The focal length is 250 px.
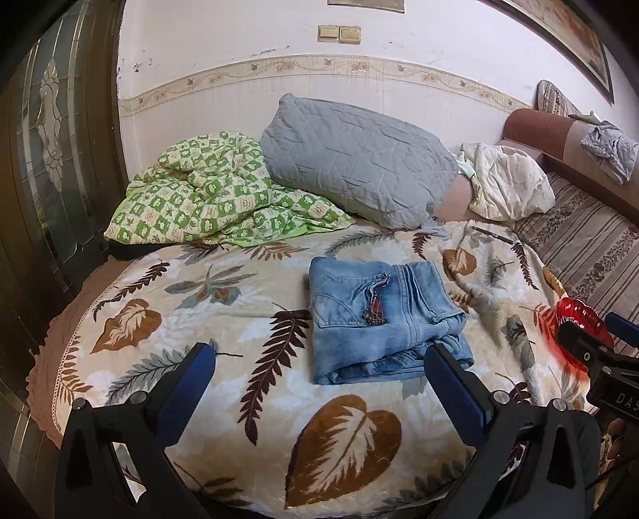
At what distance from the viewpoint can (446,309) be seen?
31.3 cm

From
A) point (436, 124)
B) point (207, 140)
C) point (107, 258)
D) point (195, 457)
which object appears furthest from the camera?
point (436, 124)

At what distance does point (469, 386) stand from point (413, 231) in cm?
60.8

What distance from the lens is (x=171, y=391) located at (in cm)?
6.7

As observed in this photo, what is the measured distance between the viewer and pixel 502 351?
29.7 cm

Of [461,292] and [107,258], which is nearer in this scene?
[461,292]

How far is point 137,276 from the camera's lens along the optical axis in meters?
0.457

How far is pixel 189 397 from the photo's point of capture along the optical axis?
0.077 meters

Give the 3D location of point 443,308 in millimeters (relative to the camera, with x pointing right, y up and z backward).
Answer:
(180, -50, -317)

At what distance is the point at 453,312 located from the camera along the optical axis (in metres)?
0.290

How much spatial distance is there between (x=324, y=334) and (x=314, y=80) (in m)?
0.952

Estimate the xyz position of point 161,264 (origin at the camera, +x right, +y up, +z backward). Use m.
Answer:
(-0.367, 0.022, -0.493)

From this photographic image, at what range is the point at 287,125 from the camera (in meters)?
0.660

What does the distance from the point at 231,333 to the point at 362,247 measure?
356mm

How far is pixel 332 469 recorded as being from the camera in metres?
0.197

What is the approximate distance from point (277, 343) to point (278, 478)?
0.187 metres

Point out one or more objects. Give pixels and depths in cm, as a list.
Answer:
- leaf-patterned blanket [224,303]: 39.6 cm

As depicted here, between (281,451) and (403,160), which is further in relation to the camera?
(403,160)
